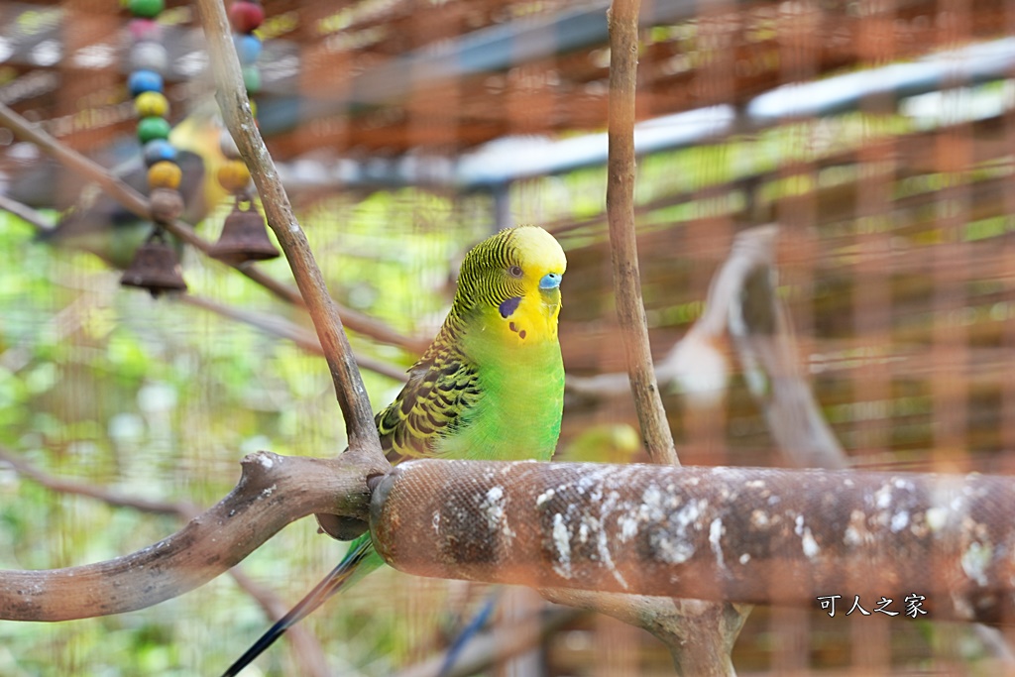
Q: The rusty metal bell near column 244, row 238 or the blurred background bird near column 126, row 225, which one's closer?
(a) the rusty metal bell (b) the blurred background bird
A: a
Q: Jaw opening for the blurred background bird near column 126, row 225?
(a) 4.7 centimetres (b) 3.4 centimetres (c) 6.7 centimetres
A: a
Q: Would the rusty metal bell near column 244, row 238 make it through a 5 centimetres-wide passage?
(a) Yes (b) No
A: a
